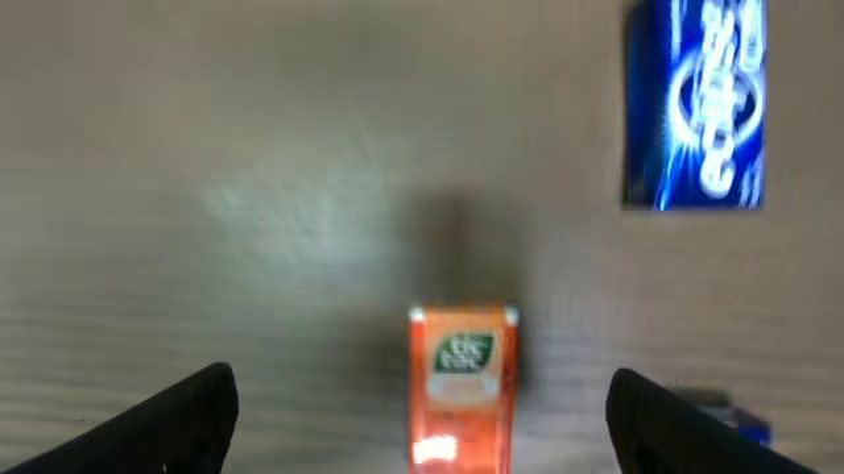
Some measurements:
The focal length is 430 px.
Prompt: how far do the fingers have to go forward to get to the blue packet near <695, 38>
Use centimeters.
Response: roughly 8.8 centimeters

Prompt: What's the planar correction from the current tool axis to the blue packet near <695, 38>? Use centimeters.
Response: 8.6 centimeters right / 7.1 centimeters up

